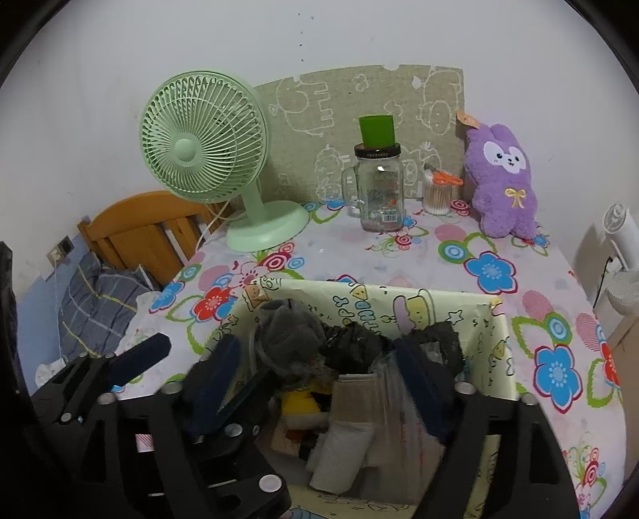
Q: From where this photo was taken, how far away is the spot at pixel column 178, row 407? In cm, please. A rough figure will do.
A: 6
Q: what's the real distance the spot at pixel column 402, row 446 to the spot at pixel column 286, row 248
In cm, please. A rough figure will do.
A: 35
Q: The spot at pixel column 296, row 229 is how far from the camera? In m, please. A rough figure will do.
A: 0.44
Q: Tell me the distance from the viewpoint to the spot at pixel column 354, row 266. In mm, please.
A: 343
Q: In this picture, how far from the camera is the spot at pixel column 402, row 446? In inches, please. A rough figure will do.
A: 5
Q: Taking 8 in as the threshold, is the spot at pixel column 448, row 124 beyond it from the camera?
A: Yep
